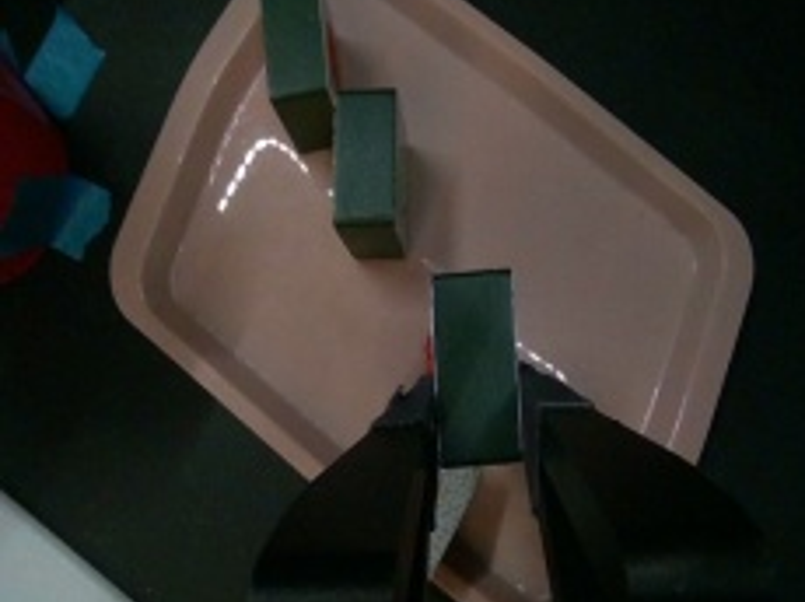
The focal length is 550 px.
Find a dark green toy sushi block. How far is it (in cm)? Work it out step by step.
Location: (295, 40)
Endpoints: (268, 63), (331, 56)
Apparent size = sqrt((331 - 268)^2 + (63 - 56)^2) = 63 px
True size: about 2.1 cm
Distance from the camera = focal length * true size / apparent size = 550 * 2.1 / 63 = 18.3 cm
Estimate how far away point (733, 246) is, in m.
0.215
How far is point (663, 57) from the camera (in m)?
0.231
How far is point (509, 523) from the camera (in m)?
0.211
